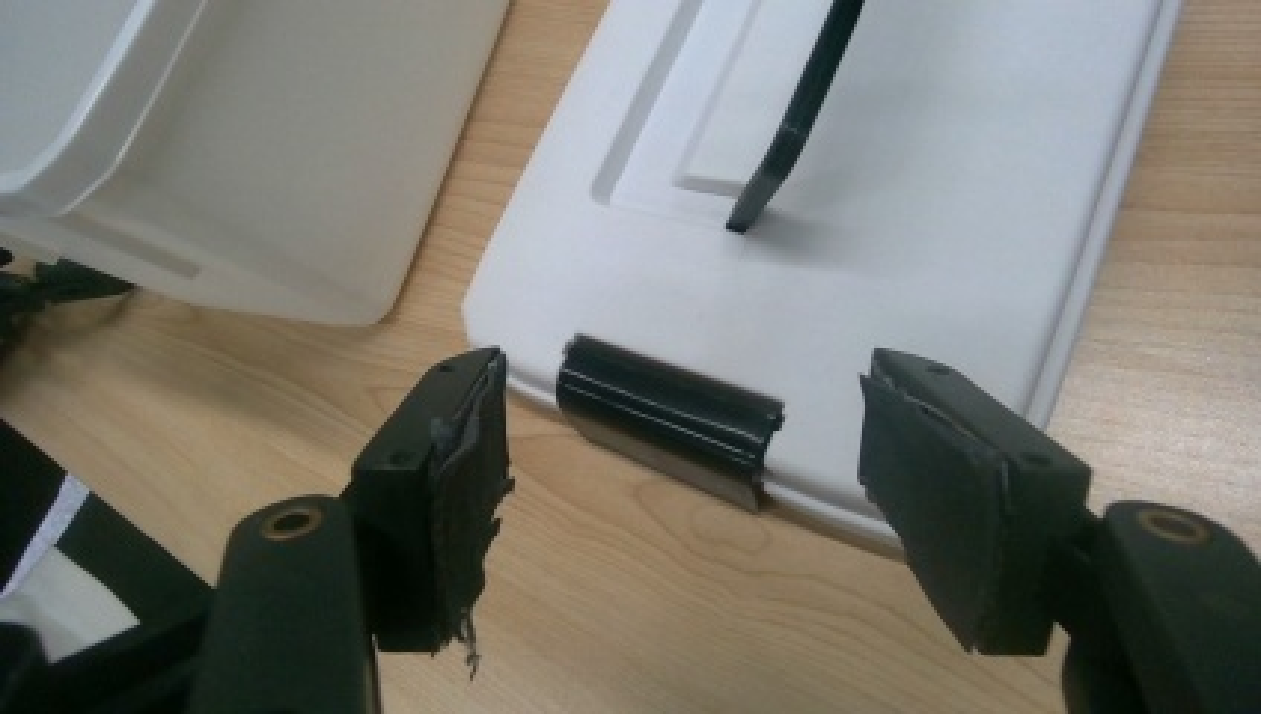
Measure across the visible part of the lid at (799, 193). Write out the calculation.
Real span ≈ 17.8 cm
Edges: (555, 113), (1089, 288)
Span in the image = √((1089 - 555)² + (288 - 113)²) = 562 px
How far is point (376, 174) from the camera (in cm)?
25.5
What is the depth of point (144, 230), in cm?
19.1
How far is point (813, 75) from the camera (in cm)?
15.3
